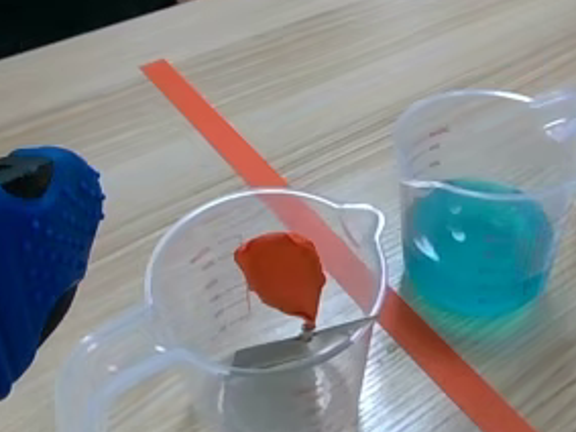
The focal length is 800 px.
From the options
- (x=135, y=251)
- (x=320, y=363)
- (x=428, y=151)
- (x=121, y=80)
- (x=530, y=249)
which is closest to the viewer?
(x=320, y=363)

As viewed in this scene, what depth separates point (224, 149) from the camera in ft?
1.664

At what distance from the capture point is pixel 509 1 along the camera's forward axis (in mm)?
640

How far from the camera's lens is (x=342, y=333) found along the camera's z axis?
0.980ft

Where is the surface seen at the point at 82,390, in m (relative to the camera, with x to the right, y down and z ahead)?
(-0.075, 0.063, 0.306)

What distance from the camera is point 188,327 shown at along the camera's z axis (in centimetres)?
36.1

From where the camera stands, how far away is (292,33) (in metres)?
0.606

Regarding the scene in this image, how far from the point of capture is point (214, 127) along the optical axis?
20.66 inches

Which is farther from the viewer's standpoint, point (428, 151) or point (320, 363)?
point (428, 151)

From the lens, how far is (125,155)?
0.507 meters

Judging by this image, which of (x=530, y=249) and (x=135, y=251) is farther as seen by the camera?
(x=135, y=251)

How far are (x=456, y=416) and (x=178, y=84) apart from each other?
306 mm

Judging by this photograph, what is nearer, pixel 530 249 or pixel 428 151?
pixel 530 249

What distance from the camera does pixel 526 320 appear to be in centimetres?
40.6

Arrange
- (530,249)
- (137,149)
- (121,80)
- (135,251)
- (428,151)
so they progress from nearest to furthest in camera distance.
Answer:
(530,249) < (428,151) < (135,251) < (137,149) < (121,80)

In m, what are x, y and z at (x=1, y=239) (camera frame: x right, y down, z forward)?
(-0.033, 0.002, 0.095)

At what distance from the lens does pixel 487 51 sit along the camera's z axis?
0.587 m

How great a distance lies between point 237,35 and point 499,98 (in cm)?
26.0

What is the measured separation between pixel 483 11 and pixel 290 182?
10.13 inches

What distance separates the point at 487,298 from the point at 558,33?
304 millimetres

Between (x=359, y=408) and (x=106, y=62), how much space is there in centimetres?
33.1

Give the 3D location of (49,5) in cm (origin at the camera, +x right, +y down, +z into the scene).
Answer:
(-21.4, -19.1, 72.8)
